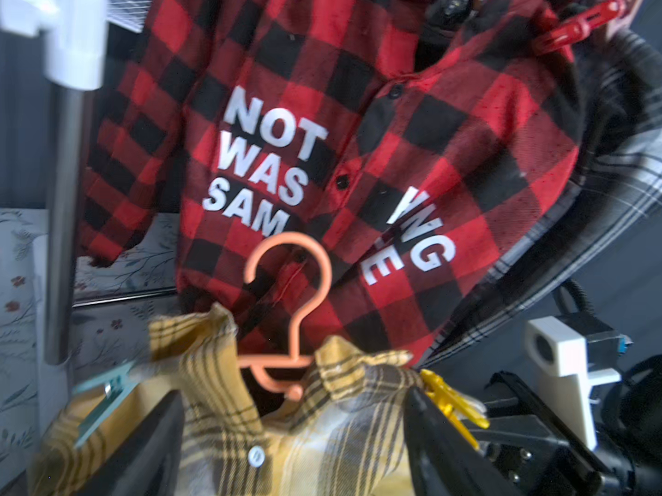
<question>Please report the distance between the fingertips and the yellow plastic clothespin located at (x=449, y=395). Round it.</question>
<answer>19 cm</answer>
<question>in gripper frame, up/down to the yellow plaid shirt located at (x=333, y=441)? Round it.</question>
<answer>14 cm down</answer>
<question>In this picture, the red shirt located at (x=416, y=167) is left of the gripper or right?</question>
<answer>right</answer>
<question>Checking alignment with the yellow plaid shirt located at (x=333, y=441): does the arm go left or right?</question>
<answer>right</answer>
<question>How far must I push the gripper forward so the fingertips line up with the yellow plaid shirt located at (x=333, y=441)? Round it.</question>
<answer>7 cm</answer>
<question>find the forward offset of the red shirt located at (x=416, y=167) from the fingertips along the gripper's pointing direction
Round it.</question>
<answer>19 cm</answer>
